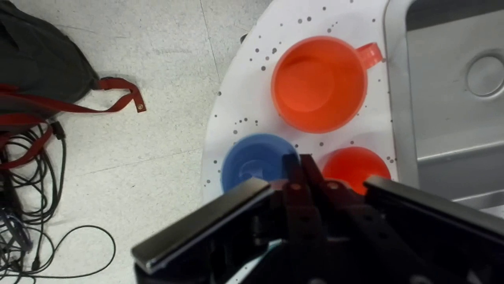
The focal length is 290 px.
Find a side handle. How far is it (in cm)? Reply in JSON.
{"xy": [371, 55], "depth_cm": 17.3}
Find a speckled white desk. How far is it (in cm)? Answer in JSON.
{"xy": [244, 102], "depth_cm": 21.5}
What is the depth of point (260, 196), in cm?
11.5
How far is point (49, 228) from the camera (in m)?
0.863
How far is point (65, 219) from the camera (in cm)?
85.6
